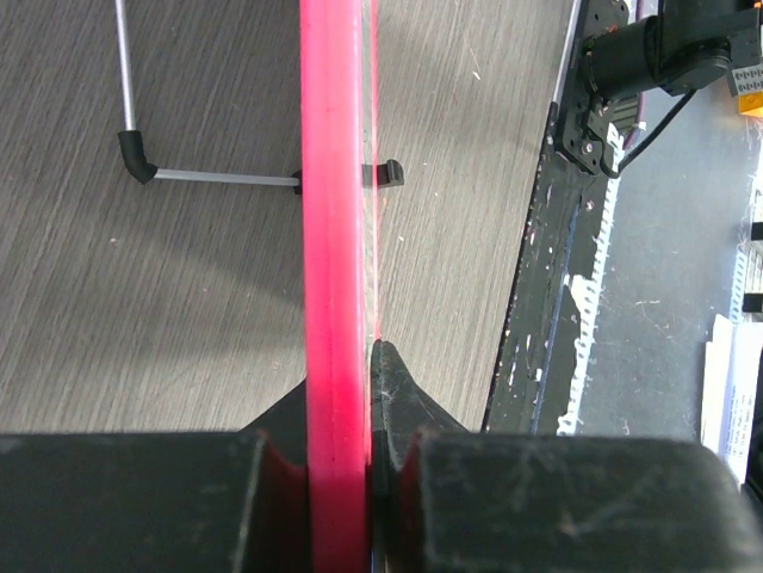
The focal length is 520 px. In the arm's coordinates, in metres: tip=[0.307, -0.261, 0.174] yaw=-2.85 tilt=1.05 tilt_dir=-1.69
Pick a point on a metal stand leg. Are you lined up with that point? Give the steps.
Metal stand leg: at (143, 170)
Going straight down, the gripper lands at: (194, 333)
Error right in the image ≈ -0.029 m
Error up in the image ≈ 0.084 m
Image right, in the arm's axes = (cos(yaw), sin(yaw)) = (cos(-2.85), sin(-2.85)) = (-0.958, -0.287)
Image up, in the arm's axes = (-sin(yaw), cos(yaw)) = (0.287, -0.958)
Move = error right × image right + error up × image up = -0.029 × (-0.958, -0.287) + 0.084 × (0.287, -0.958) = (0.052, -0.072) m
Goal = tip + move = (0.307, -0.261) + (0.052, -0.072) = (0.359, -0.333) m
Length of the move = √(0.052² + (-0.072)²) = 0.089 m
Lined up (within 0.02 m)? 0.089 ≥ 0.02, so no
